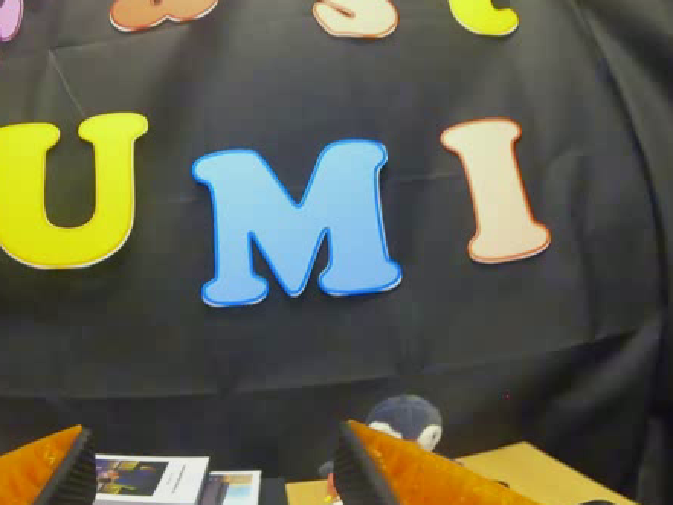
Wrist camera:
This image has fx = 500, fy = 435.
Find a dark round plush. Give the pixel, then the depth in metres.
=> column 406, row 418, 0.594 meters
